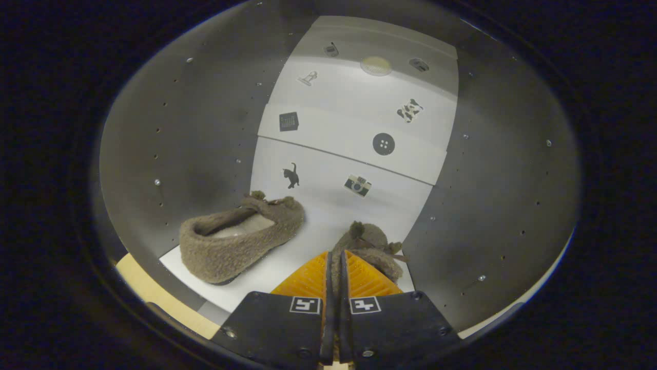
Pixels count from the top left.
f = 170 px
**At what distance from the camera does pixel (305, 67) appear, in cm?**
Roughly 23.3 cm.

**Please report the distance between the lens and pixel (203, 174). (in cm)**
Roughly 18.3 cm.

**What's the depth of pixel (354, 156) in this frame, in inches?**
Roughly 10.8 in.

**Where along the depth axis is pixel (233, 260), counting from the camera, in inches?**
Roughly 5.3 in.

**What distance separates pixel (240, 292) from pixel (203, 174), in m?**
Roughly 0.185 m.

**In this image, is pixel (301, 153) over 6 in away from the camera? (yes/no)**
Yes.

